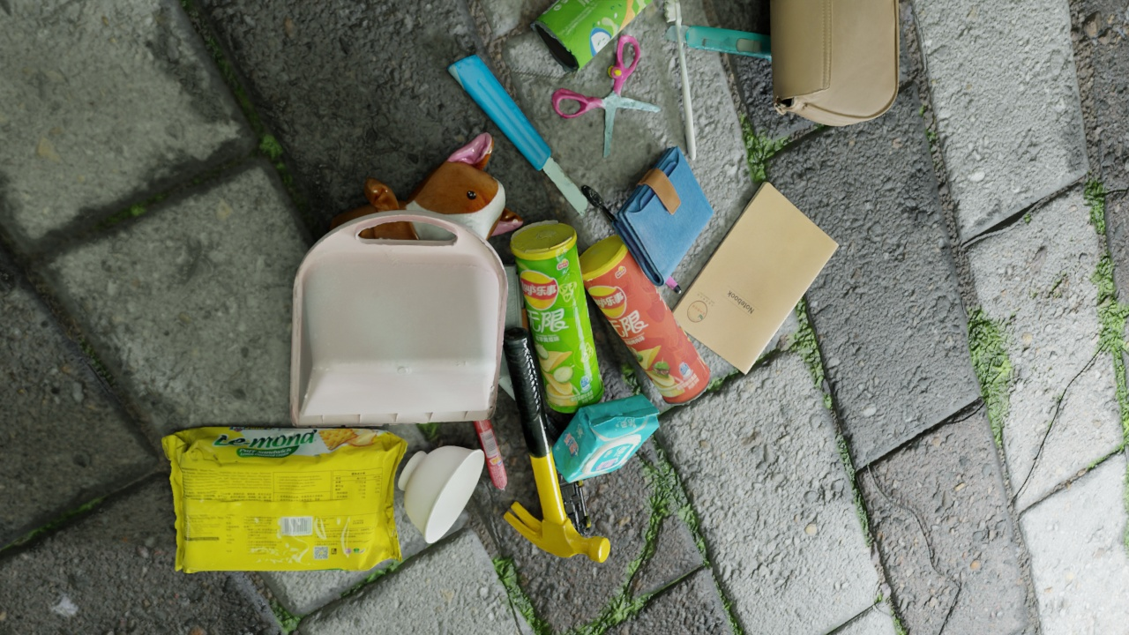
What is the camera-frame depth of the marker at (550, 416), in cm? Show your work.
Edges: (501, 374), (559, 435)
Actual size across the line of sight ≈ 10.1 cm
Size in the image = sqrt((559 - 501)^2 + (435 - 374)^2) = 84 px
Focal length ≈ 810 px
Depth = focal length * actual size / size in the image = 810 * 10.1 / 84 = 97.4 cm
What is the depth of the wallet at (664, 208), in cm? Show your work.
Edges: (678, 147), (657, 285)
Actual size across the line of sight ≈ 15.8 cm
Size in the image = sqrt((678 - 657)^2 + (285 - 147)^2) = 140 px
Depth = focal length * actual size / size in the image = 810 * 15.8 / 140 = 91.4 cm
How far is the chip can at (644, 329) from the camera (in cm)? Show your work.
Edges: (590, 246), (697, 397)
Actual size across the line of sight ≈ 21.9 cm
Size in the image = sqrt((697 - 590)^2 + (397 - 246)^2) = 185 px
Depth = focal length * actual size / size in the image = 810 * 21.9 / 185 = 95.9 cm
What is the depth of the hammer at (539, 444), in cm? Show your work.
Edges: (507, 328), (597, 562)
Actual size across the line of sight ≈ 28.9 cm
Size in the image = sqrt((597 - 507)^2 + (562 - 328)^2) = 251 px
Depth = focal length * actual size / size in the image = 810 * 28.9 / 251 = 93.3 cm
